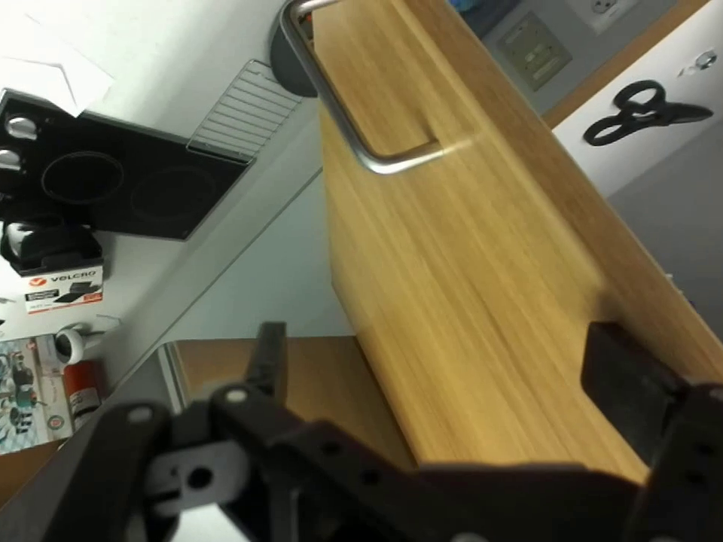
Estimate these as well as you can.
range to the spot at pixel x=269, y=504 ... 10 centimetres
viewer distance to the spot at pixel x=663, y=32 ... 48 centimetres
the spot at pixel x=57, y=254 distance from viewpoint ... 109 centimetres
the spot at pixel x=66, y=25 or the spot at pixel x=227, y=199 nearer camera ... the spot at pixel x=66, y=25
